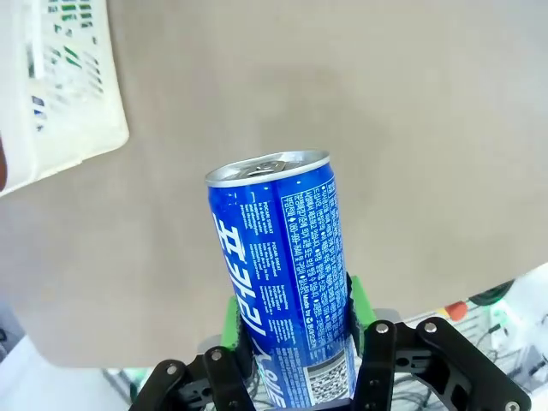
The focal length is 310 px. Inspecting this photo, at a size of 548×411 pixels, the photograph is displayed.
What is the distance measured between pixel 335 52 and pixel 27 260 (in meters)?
0.53

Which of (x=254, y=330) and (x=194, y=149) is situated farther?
(x=194, y=149)

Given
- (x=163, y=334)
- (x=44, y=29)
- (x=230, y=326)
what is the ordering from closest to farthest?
(x=230, y=326) → (x=44, y=29) → (x=163, y=334)

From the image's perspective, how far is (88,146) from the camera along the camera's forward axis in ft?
0.81

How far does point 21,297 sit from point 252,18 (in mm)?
568

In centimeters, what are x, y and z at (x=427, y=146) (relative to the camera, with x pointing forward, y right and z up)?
(32.7, 17.9, 7.5)

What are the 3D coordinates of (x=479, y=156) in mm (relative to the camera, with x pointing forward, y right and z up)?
(329, 260, 70)

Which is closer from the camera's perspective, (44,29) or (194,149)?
(44,29)

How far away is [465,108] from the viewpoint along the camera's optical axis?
31.1cm

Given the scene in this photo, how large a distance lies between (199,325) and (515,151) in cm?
50.1

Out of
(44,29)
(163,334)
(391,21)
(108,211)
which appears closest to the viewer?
(44,29)

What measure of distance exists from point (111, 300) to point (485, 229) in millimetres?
539

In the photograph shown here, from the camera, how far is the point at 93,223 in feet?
1.18

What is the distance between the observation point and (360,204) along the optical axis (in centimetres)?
35.0

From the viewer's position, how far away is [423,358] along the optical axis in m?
0.09

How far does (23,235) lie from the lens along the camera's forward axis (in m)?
0.36

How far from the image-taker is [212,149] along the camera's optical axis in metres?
0.33

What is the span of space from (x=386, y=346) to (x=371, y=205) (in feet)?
0.90

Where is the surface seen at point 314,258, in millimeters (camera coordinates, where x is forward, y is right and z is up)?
(108, 14, -17)

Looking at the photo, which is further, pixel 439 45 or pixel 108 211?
pixel 108 211

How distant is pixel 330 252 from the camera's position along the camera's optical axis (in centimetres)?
11.2

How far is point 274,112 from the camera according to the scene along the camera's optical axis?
31.8 cm

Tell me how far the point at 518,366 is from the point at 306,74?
1.01 metres
